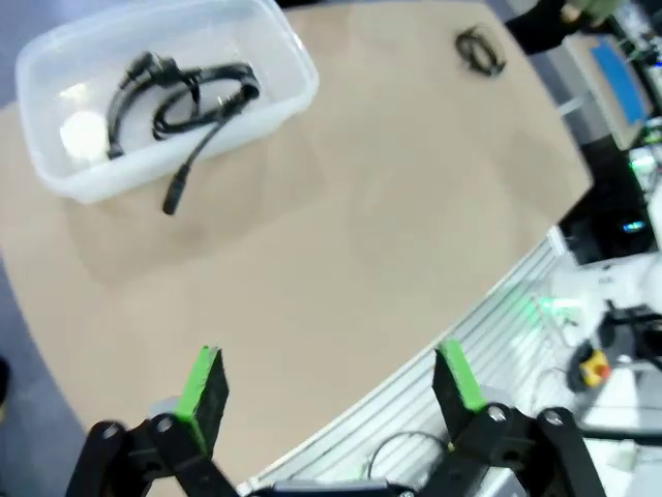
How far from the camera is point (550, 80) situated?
8.541 ft

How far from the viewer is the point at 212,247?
443 mm

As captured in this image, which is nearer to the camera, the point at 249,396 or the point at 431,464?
the point at 249,396

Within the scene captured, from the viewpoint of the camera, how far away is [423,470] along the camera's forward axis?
0.66 meters

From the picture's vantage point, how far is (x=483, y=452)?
85mm

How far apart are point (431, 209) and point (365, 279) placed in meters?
0.17

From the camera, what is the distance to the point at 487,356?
0.77 metres

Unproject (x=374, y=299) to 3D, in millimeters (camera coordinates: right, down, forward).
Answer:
(63, 61, 517)

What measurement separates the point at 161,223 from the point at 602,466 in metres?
1.21

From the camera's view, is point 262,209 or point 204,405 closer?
point 204,405

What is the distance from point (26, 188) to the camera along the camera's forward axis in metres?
0.36

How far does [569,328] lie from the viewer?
0.84 metres

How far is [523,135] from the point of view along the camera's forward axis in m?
0.74

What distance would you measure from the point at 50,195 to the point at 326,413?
45.2 cm

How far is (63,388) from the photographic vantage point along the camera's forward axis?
340 mm

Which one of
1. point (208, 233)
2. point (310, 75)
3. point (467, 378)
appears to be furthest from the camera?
point (208, 233)

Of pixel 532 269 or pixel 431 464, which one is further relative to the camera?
pixel 532 269

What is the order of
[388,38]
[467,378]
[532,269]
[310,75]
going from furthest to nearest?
1. [532,269]
2. [388,38]
3. [310,75]
4. [467,378]

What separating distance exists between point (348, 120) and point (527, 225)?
41.6 cm

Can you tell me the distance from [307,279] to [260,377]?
13.9 centimetres

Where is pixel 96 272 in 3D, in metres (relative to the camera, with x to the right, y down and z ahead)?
(-0.274, 0.020, 0.382)

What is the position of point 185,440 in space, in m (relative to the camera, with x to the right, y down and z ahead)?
(-0.041, 0.052, 0.092)

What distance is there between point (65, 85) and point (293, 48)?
0.996 ft
